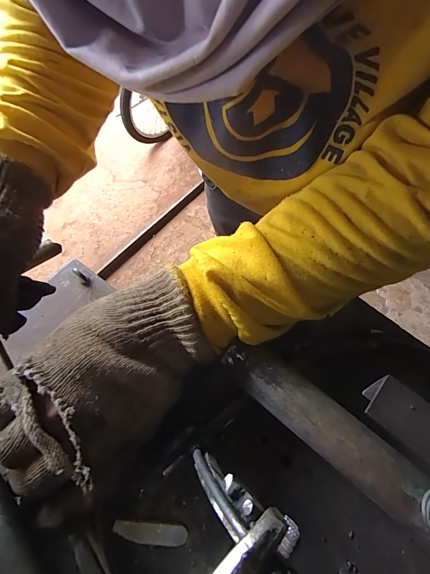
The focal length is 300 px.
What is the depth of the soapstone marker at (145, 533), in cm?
19.1
